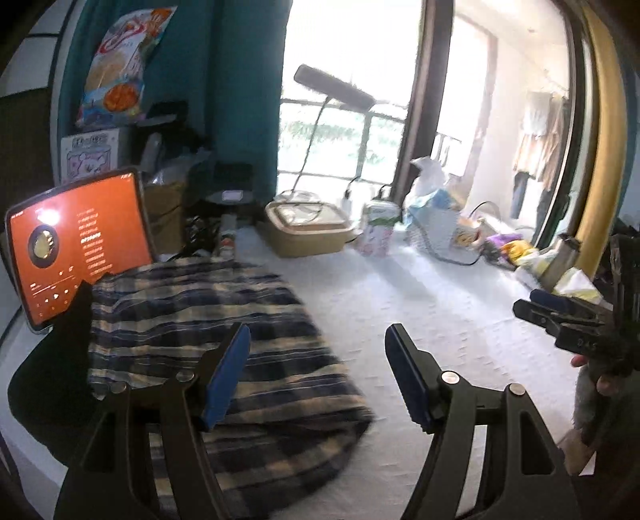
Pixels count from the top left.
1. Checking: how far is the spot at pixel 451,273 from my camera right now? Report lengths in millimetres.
I'd estimate 455 mm.
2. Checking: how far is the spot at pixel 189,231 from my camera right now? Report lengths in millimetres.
I'd estimate 375 mm.
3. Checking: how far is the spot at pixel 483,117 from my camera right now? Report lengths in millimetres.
I'd estimate 1602 mm.
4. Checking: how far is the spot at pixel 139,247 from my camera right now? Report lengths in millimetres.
I'd estimate 271 mm.
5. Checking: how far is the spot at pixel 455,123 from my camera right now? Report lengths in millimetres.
I'd estimate 1808 mm.
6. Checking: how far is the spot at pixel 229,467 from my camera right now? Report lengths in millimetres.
I'd estimate 116 mm.
